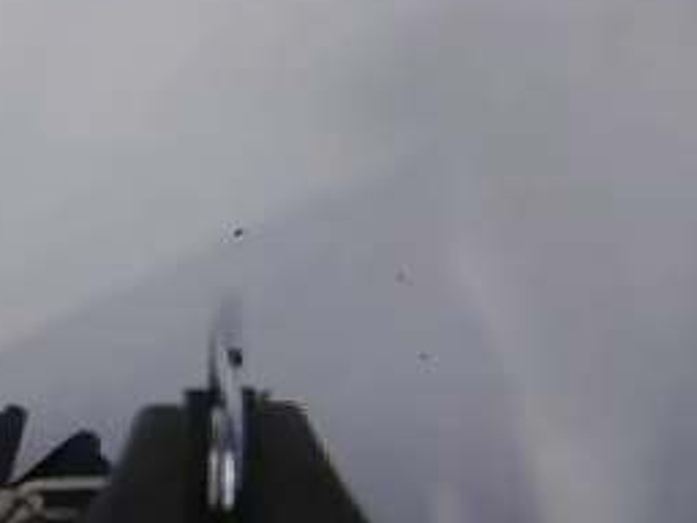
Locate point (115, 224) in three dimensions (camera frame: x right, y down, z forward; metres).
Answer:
(-0.049, -0.008, 0.279)

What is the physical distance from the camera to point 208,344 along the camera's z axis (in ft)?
0.89

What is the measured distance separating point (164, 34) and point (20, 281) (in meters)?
0.06

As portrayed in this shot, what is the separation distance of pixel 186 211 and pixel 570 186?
3.14 inches

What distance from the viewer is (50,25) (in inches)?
11.37

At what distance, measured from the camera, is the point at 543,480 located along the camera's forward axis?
268 mm

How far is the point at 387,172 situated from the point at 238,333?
4.6 cm

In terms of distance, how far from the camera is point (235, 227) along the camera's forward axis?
27.9 cm

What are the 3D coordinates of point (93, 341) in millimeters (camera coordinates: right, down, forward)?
(-53, 17, 273)

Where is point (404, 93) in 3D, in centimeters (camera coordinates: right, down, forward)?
(1.2, -3.6, 28.5)

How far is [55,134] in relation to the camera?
283mm

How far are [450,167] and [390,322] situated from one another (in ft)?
0.12

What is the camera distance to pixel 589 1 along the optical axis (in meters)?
0.29

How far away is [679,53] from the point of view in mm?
288

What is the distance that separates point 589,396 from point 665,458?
1.8 centimetres

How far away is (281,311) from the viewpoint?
0.28 metres

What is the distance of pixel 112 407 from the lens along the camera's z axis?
0.27m

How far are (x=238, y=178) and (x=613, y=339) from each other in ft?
0.27
